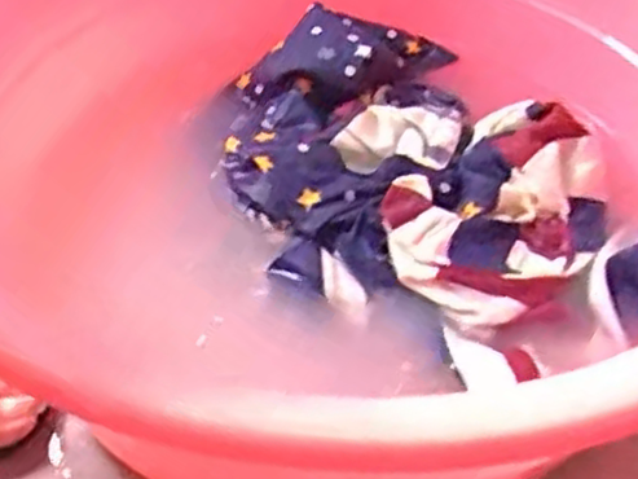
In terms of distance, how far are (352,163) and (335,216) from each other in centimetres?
5.6

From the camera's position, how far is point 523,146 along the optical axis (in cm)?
55.7

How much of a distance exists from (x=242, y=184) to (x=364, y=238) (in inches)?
3.34

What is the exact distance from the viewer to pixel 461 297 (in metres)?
0.501

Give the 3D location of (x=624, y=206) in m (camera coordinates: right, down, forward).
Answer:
(0.188, -0.021, 0.573)

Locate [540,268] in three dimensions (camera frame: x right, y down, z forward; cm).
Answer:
(12.2, 1.6, 51.3)

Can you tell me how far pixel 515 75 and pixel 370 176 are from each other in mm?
173

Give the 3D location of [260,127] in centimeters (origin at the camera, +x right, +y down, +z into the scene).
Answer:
(-3.9, -7.4, 60.3)

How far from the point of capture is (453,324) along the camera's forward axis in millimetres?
496

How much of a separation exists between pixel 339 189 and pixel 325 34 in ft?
0.471

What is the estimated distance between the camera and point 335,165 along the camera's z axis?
1.835 ft

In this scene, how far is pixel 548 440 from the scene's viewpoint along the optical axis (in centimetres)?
29.8

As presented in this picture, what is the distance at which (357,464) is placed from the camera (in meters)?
0.298

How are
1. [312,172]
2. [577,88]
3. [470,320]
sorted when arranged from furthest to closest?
1. [577,88]
2. [312,172]
3. [470,320]

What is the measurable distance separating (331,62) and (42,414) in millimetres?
289

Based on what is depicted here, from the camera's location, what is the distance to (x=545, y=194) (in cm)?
54.2

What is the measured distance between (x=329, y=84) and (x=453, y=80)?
0.388 feet

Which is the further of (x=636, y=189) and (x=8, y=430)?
(x=636, y=189)

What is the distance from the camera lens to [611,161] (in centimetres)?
59.7

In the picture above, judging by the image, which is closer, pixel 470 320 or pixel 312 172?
pixel 470 320

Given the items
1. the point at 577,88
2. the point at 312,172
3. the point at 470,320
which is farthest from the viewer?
the point at 577,88

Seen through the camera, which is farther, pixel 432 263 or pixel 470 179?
pixel 470 179

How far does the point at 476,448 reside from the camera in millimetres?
298
